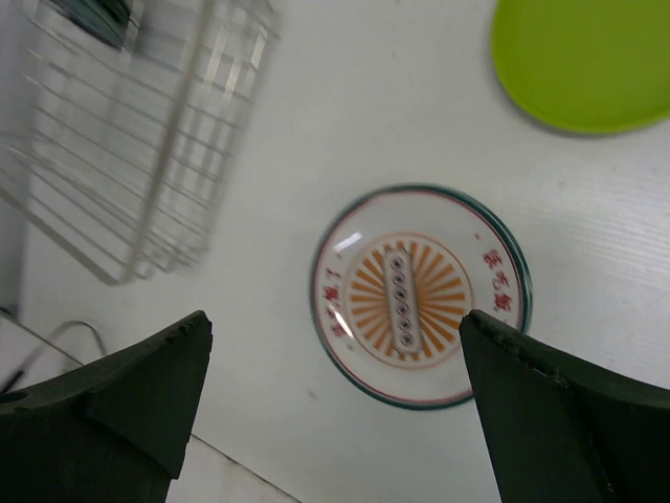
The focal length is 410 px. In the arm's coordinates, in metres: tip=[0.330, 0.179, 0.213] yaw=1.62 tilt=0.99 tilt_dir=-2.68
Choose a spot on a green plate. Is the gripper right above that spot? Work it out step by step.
Green plate: pixel (582, 63)
Going straight down, the gripper lands at: (470, 289)
Gap right in the picture ≈ 0.079 m
Gap up in the picture ≈ 0.155 m
Picture right, in the arm's axes = (cos(yaw), sin(yaw)) = (cos(1.62), sin(1.62)) = (-0.049, 0.999)
Picture up, in the arm's axes = (-sin(yaw), cos(yaw)) = (-0.999, -0.049)
Move = gap right × picture right + gap up × picture up = 0.079 × (-0.049, 0.999) + 0.155 × (-0.999, -0.049) = (-0.159, 0.071) m
Goal = tip + move = (0.330, 0.179) + (-0.159, 0.071) = (0.171, 0.250) m
Distance to move = √((-0.159)² + 0.071²) = 0.174 m
Lined up (within 0.02 m)? 0.174 ≥ 0.02, so no
